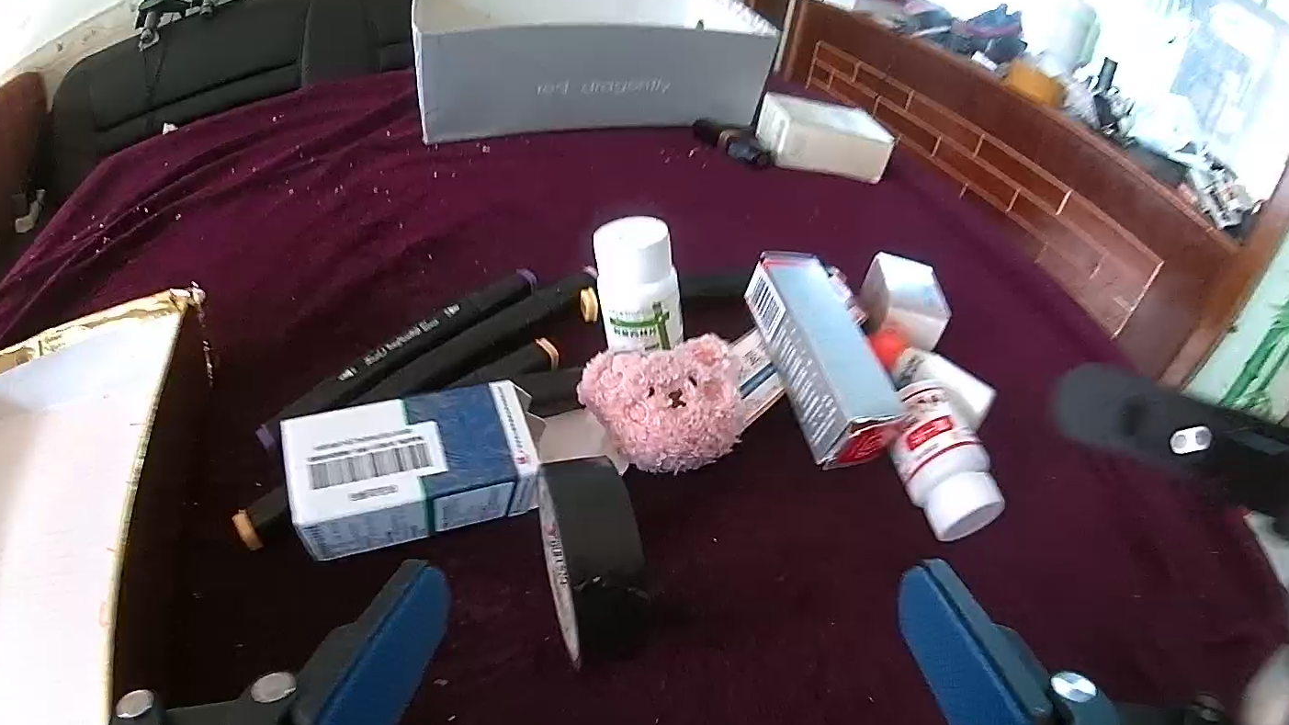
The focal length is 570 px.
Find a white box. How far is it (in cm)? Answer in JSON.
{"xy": [831, 139], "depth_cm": 40.4}
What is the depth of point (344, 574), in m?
0.160
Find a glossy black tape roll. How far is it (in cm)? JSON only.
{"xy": [586, 520], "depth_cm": 12.8}
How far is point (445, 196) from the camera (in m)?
0.322
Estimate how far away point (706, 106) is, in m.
0.426
